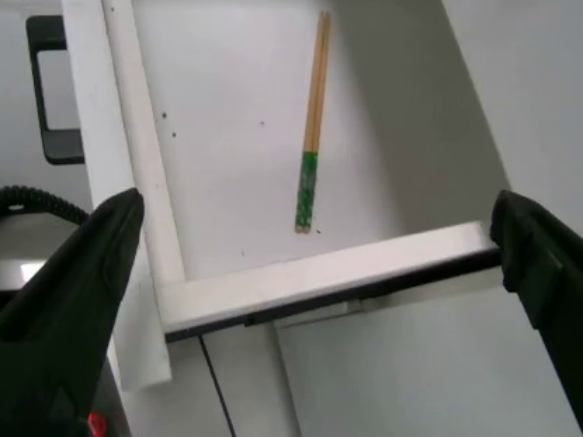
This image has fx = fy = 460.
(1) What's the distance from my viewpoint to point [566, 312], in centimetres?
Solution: ~8.9 centimeters
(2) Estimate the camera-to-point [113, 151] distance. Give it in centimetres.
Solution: ~19.6 centimeters
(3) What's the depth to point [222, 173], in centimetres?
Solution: ~38.9 centimeters
